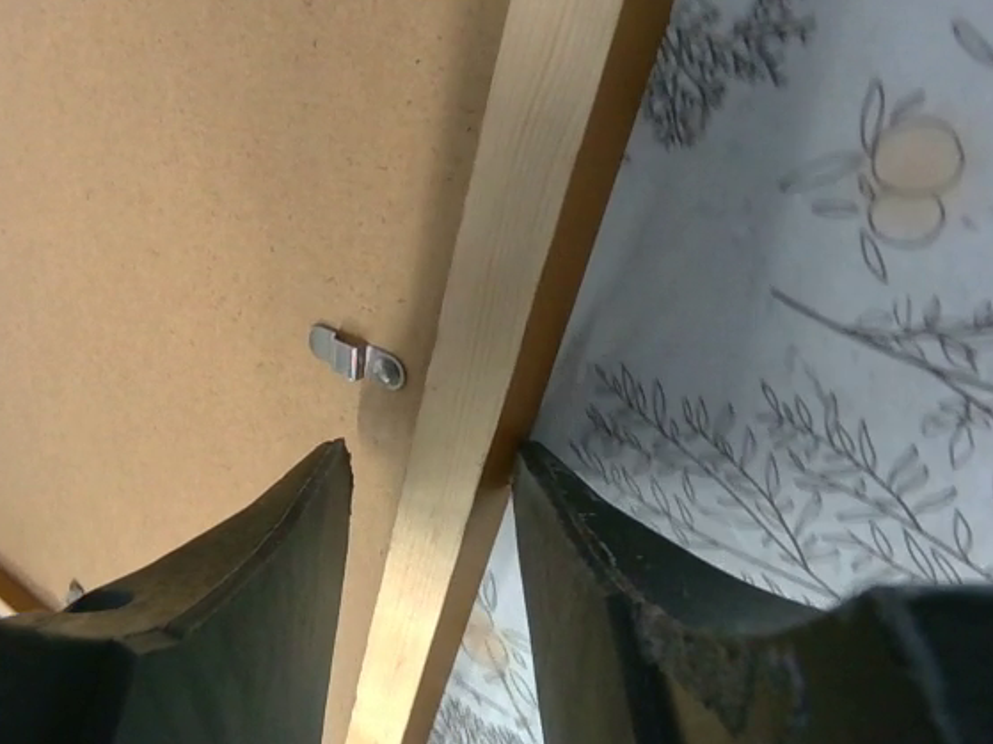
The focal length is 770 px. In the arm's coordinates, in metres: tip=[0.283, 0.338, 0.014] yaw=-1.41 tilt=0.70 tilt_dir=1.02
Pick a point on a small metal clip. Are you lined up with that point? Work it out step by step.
Small metal clip: pixel (357, 361)
Where the gripper would land if it went straight down: (432, 459)
Gap right in the picture: about -0.021 m
Gap up in the picture: about 0.014 m
Picture right, in the arm's axes = (cos(yaw), sin(yaw)) = (cos(-1.41), sin(-1.41)) = (0.160, -0.987)
Picture up, in the arm's axes = (-sin(yaw), cos(yaw)) = (0.987, 0.160)
Move = gap right * picture right + gap up * picture up = -0.021 * (0.160, -0.987) + 0.014 * (0.987, 0.160) = (0.010, 0.023) m
Target = tip + move = (0.283, 0.338) + (0.010, 0.023) = (0.293, 0.361) m
Distance to move = sqrt(0.010^2 + 0.023^2) = 0.025 m
Lined up (within 0.02 m)? 0.025 >= 0.02, so no
